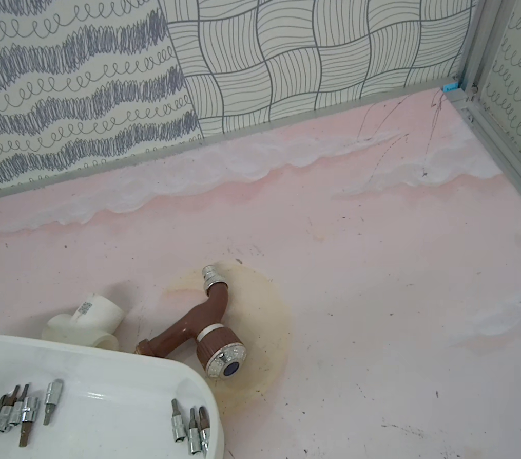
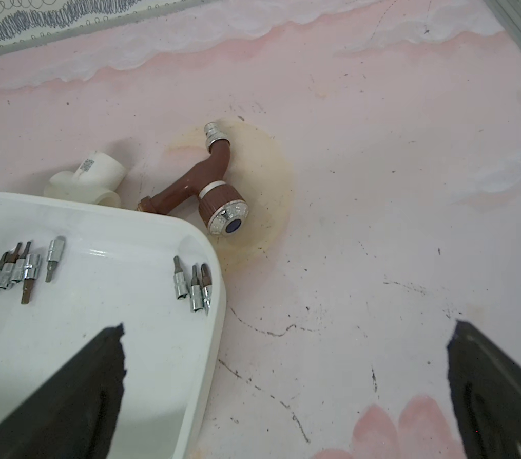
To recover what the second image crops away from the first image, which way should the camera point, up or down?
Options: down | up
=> up
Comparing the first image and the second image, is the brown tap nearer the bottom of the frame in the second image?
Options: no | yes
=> no
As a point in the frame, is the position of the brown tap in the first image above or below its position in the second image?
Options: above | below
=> below
